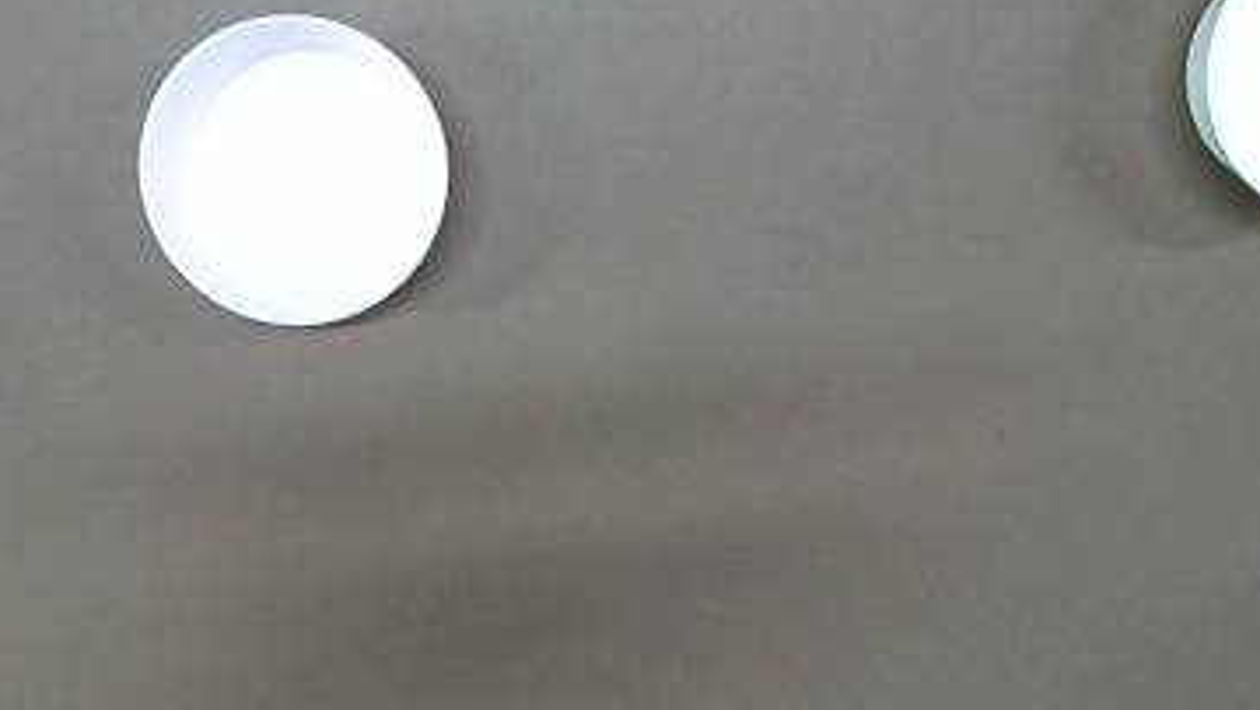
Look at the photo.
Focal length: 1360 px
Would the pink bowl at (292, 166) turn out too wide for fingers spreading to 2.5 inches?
yes
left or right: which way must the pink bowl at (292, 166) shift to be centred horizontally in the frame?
right
